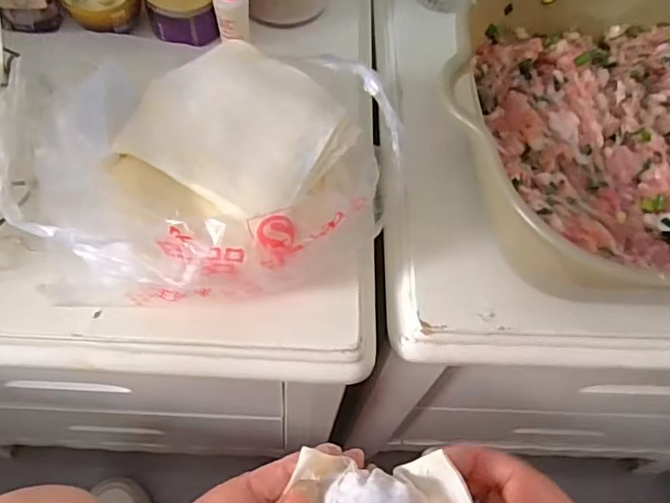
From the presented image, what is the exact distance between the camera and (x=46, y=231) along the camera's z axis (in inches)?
10.13

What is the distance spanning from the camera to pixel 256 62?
323 millimetres

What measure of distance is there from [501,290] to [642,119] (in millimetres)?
127

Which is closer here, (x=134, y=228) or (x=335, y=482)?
(x=335, y=482)

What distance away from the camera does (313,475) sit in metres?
0.249

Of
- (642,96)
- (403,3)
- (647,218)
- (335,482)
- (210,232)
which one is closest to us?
(335,482)

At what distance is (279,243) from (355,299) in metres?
0.060

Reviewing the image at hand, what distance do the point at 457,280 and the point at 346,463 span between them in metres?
0.133

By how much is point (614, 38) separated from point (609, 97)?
0.221 ft

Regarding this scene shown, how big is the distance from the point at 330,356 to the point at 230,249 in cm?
8.2

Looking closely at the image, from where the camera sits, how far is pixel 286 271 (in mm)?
288

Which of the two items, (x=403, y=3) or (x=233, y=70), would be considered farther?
(x=403, y=3)

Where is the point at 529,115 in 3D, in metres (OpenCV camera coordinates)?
(0.110, -0.075, 0.331)

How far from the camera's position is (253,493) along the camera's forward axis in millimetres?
243

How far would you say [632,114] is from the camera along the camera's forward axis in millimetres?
336

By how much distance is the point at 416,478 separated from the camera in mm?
251

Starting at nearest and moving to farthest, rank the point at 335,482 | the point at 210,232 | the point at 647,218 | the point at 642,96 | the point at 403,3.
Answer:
1. the point at 335,482
2. the point at 210,232
3. the point at 647,218
4. the point at 642,96
5. the point at 403,3

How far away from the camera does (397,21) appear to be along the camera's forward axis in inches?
17.68

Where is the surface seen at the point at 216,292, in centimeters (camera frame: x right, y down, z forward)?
(-6.5, 2.3, 30.4)

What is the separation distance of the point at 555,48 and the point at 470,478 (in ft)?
0.844

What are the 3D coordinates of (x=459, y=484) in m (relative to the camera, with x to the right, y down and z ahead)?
(0.055, 0.105, 0.247)

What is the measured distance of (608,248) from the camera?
286 millimetres
